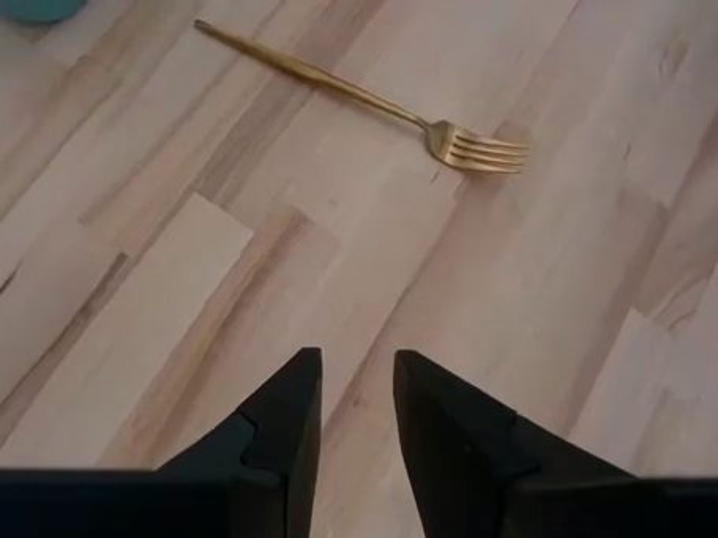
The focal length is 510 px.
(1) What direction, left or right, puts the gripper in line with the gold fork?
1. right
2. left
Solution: 1
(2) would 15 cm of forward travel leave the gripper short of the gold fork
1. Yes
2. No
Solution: 1
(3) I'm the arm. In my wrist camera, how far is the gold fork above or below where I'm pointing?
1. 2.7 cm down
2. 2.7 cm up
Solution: 2
